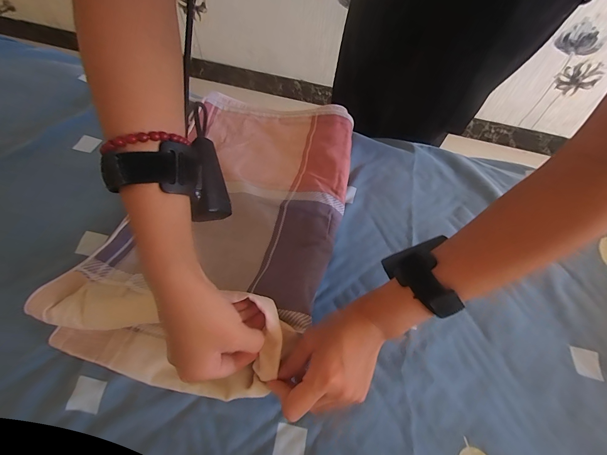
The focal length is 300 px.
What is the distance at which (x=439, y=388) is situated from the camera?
31.5cm

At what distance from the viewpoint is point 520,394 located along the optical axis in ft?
1.025

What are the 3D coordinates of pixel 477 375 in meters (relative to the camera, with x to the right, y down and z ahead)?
(0.186, 0.158, 0.320)

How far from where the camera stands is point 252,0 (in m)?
1.004

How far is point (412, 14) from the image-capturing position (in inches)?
17.03

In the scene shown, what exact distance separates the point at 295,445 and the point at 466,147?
1350 mm

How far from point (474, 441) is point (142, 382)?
0.332 meters

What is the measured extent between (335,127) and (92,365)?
16.07 inches

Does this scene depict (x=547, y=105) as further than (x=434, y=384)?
Yes

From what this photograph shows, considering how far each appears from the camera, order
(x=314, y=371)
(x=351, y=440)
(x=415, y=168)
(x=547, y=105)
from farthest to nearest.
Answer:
(x=547, y=105), (x=415, y=168), (x=351, y=440), (x=314, y=371)

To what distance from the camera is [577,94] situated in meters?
1.050

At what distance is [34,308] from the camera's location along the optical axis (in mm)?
265

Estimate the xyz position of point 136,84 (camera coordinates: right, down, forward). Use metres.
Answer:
(-0.104, -0.089, 0.187)

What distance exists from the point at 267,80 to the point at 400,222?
115.9 centimetres

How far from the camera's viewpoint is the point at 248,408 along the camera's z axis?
0.981 ft

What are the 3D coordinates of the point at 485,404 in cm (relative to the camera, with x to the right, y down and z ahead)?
(18.7, 18.2, 30.7)

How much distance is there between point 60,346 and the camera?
0.986ft

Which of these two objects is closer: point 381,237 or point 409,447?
point 409,447

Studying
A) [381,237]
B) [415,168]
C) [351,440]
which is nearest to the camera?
[351,440]

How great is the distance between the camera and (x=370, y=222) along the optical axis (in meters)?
0.415

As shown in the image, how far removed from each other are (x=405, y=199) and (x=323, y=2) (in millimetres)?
975

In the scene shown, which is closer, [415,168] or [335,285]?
[335,285]

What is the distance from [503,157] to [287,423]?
55.06 inches
